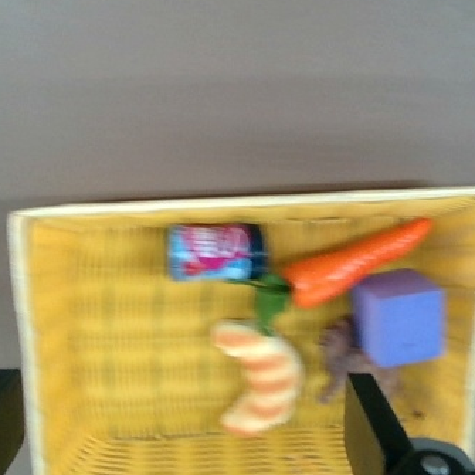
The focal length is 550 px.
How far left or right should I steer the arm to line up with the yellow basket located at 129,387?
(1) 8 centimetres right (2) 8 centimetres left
(2)
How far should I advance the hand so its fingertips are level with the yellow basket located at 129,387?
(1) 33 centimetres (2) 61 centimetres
(1)
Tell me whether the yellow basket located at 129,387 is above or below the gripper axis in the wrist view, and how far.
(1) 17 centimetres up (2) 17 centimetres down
(2)
